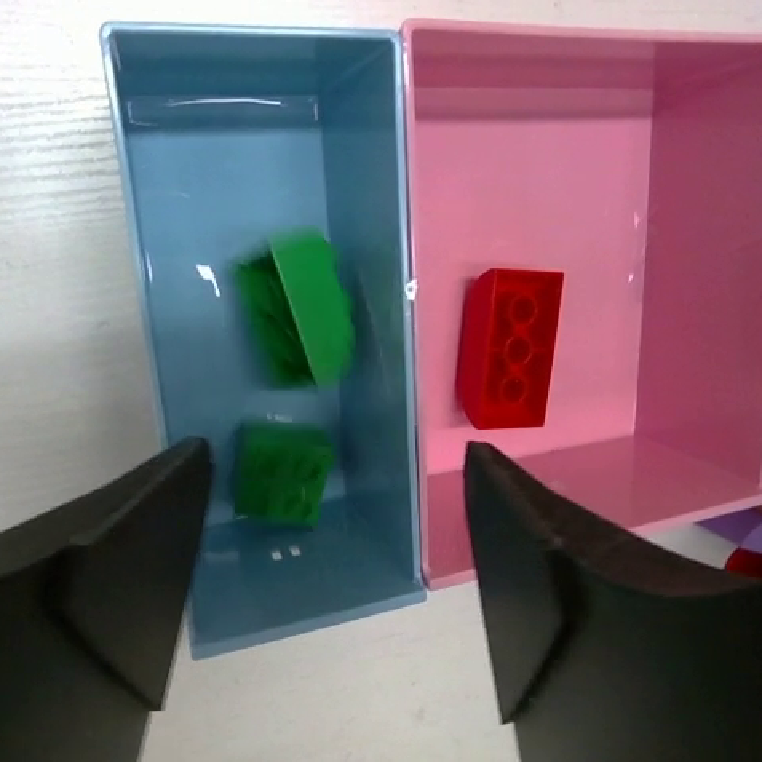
the light blue plastic bin at (257, 134) lateral side relative to the gripper ... Left
hand lateral shift for the red lego at (513, 305) ... Right: 66 mm
forward end effector travel left to the red lego at (513, 305) ... 97 mm
the light blue plastic bin at (257, 134) along-axis distance ahead of gripper ... 127 mm
gripper lateral delta to the green lego at (285, 459) ... Left: 21 mm
